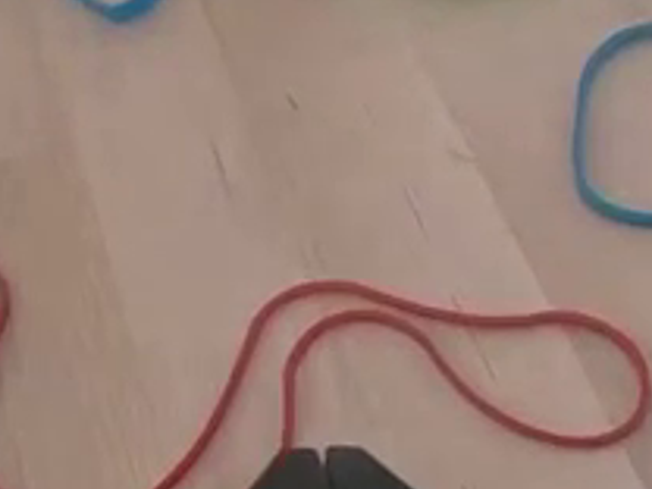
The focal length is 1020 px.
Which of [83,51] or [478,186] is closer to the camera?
[478,186]

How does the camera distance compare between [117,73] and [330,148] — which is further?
[117,73]

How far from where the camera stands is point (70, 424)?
9.64 inches

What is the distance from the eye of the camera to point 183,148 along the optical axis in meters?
0.274

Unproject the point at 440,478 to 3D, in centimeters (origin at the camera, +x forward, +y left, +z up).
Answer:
(21.8, -2.4, -5.0)

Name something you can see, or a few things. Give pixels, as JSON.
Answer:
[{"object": "long red band", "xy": [377, 315]}]

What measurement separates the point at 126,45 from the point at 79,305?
8.2 centimetres

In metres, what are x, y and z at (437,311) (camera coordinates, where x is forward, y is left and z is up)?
(0.234, -0.025, -0.016)

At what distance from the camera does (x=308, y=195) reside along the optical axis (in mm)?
258

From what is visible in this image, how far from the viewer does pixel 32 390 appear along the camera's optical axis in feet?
0.826

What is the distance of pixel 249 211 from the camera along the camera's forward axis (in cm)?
26.0

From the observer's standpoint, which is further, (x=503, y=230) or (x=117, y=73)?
(x=117, y=73)

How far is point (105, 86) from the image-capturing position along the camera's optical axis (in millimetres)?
291

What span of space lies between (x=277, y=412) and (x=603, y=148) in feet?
0.317

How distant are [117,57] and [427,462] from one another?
149mm

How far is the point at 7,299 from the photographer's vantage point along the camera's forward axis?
0.872 feet

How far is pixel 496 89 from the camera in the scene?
259mm

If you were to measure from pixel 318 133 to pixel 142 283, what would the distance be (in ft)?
0.194
